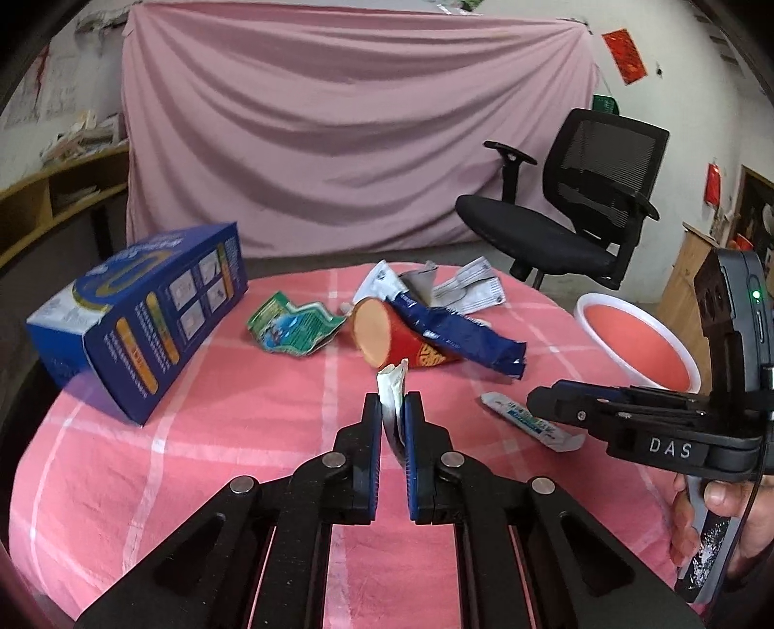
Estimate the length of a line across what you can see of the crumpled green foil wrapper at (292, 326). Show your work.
True size ~ 6.8 cm
Opposite edges: (251, 315), (333, 337)
Size in pixels = sqrt((333 - 251)**2 + (337 - 315)**2) = 85 px
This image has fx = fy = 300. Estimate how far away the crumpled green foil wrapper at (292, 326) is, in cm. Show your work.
Distance = focal length * true size / size in pixels = 300 * 6.8 / 85 = 24.0 cm
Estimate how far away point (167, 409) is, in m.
0.150
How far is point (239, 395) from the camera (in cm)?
17.4
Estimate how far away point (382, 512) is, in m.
0.128
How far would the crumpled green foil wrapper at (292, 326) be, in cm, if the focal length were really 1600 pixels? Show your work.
Distance = focal length * true size / size in pixels = 1600 * 6.8 / 85 = 128.0 cm
